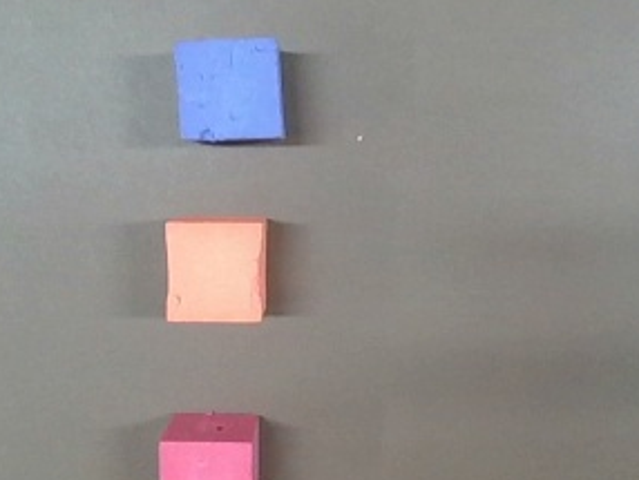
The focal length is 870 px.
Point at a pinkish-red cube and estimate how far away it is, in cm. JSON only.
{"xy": [208, 472], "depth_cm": 56.3}
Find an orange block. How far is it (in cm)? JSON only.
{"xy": [217, 273], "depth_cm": 53.7}
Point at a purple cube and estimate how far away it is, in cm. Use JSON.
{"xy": [226, 94], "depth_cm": 52.4}
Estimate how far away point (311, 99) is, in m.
0.583
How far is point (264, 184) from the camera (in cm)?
59.0
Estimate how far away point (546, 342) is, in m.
0.625
